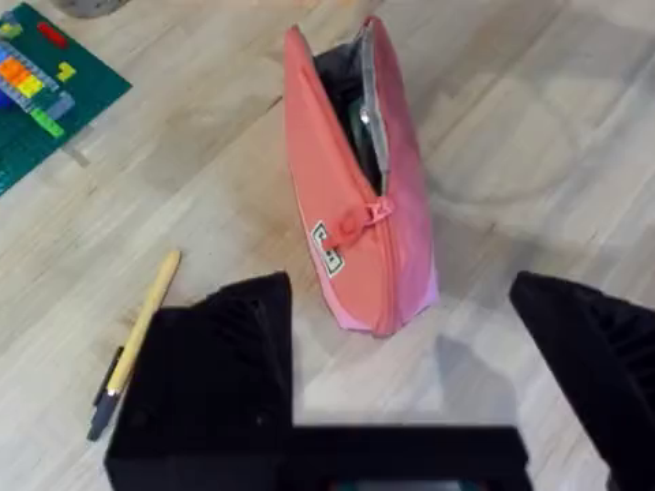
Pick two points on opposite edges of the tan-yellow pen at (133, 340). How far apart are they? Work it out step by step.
Actual size ≈ 14.3 cm
Endpoints: (90, 438), (175, 250)
Apparent size = sqrt((175 - 90)^2 + (438 - 250)^2) = 206 px
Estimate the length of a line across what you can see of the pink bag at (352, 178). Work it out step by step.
Actual size ≈ 8.8 cm
Endpoints: (295, 189), (420, 167)
Apparent size = sqrt((420 - 295)^2 + (189 - 167)^2) = 127 px
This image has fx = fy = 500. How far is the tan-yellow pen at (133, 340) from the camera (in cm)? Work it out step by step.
Depth = focal length * actual size / apparent size = 500 * 14.3 / 206 = 34.7 cm
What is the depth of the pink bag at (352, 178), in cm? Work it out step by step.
Depth = focal length * actual size / apparent size = 500 * 8.8 / 127 = 34.6 cm
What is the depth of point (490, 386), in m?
0.345
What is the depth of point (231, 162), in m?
0.419
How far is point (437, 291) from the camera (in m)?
0.371
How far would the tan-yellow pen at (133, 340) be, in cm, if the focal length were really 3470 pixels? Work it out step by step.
Depth = focal length * actual size / apparent size = 3470 * 14.3 / 206 = 240.9 cm
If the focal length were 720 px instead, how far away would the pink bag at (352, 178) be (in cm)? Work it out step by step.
Depth = focal length * actual size / apparent size = 720 * 8.8 / 127 = 49.9 cm
